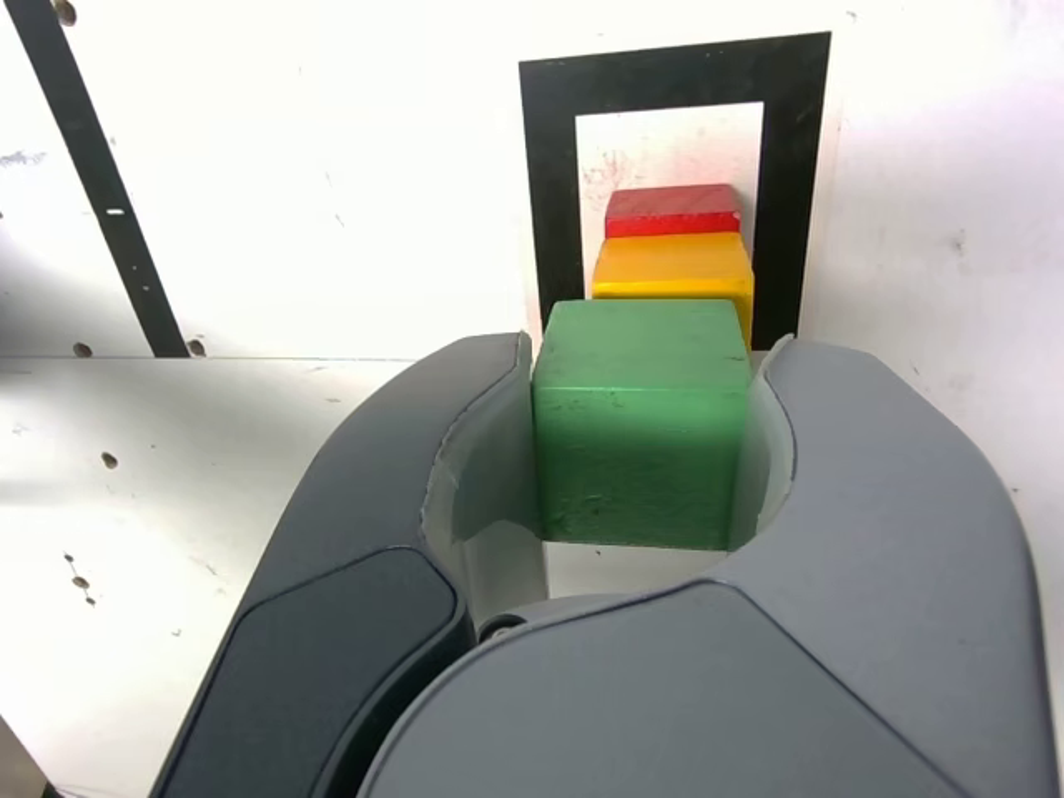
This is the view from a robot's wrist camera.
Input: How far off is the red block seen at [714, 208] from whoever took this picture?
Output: 19.4 cm
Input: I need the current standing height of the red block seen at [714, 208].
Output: 4.1 cm
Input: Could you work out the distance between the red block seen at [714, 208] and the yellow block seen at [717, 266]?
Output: 3.9 cm
